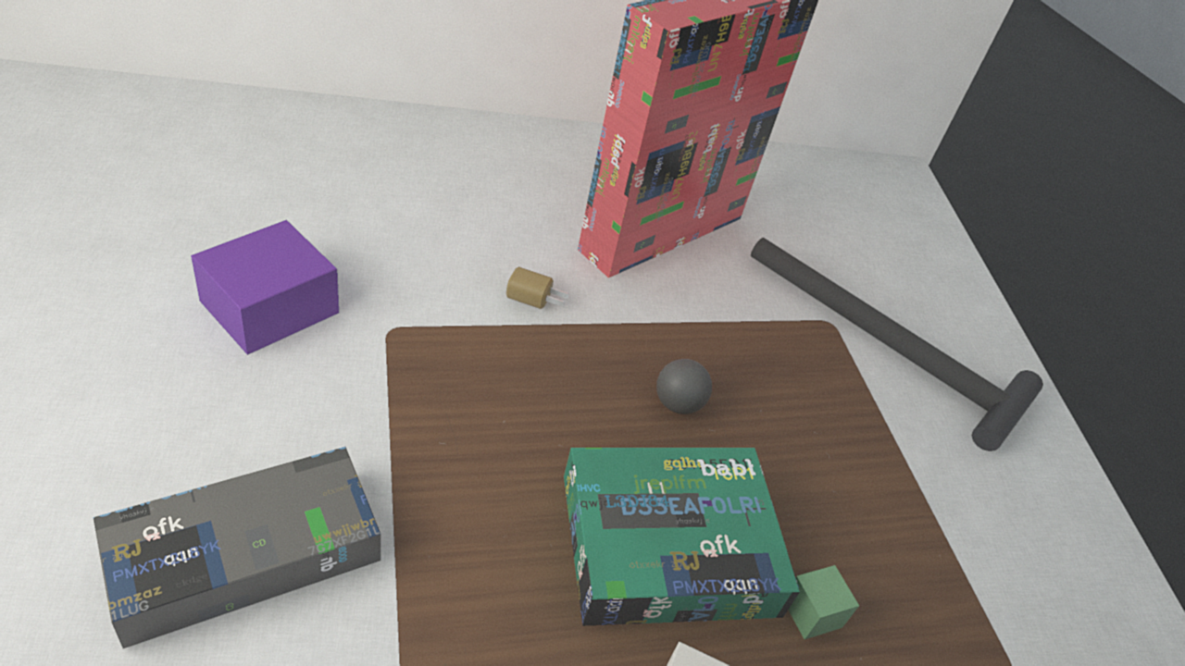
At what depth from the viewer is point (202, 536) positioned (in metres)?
0.60

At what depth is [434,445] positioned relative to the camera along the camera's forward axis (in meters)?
0.73

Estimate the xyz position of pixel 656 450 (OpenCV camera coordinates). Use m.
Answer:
(0.051, 0.094, 0.718)

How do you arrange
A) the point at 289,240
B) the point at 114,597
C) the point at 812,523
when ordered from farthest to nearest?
the point at 289,240
the point at 812,523
the point at 114,597

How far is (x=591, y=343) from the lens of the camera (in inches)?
33.36

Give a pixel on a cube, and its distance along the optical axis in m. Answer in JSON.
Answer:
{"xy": [822, 602], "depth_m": 0.652}

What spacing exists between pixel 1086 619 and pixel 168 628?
689 mm

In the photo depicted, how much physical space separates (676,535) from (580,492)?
7.8 centimetres

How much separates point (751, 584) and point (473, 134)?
640 mm

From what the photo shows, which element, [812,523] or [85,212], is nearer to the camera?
[812,523]

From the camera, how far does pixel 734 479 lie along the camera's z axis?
0.71 metres

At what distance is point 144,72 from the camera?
3.389 feet

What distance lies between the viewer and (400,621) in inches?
24.59

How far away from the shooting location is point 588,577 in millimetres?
629

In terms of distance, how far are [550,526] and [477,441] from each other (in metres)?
0.10

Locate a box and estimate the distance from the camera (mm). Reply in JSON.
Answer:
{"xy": [687, 122], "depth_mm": 831}

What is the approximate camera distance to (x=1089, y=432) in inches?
76.81

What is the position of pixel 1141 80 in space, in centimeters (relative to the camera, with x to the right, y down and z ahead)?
(204.6, -93.9, 334.2)

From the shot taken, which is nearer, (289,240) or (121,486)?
(121,486)
